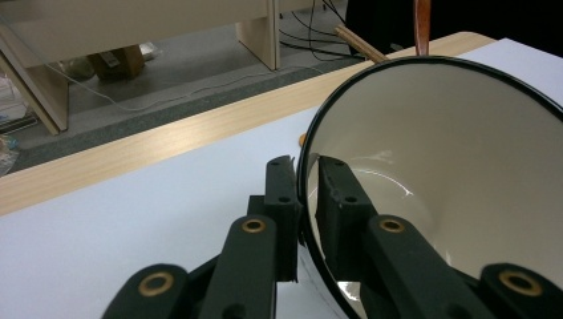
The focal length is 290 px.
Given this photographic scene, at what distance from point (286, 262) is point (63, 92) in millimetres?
1902

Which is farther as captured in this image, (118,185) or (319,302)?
(118,185)

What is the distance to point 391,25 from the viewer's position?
1.345m

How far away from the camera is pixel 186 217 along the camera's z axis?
249 millimetres

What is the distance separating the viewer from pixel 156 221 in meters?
0.247

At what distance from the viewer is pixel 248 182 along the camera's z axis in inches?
10.81

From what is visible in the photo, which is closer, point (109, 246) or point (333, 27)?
point (109, 246)

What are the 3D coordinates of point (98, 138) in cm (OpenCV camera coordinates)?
(-85.7, -9.6, 135.4)

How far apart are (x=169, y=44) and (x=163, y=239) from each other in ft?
7.199

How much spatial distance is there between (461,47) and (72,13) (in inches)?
56.06

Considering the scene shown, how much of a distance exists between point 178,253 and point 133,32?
4.722 ft

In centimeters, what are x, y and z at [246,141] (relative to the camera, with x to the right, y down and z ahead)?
(-3.7, -1.9, 31.7)

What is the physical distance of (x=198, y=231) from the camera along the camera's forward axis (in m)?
0.239

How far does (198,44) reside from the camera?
2089 mm

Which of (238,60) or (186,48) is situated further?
(186,48)

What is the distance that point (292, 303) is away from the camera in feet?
0.648

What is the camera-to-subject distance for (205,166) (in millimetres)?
291

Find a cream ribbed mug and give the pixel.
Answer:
[453,174]
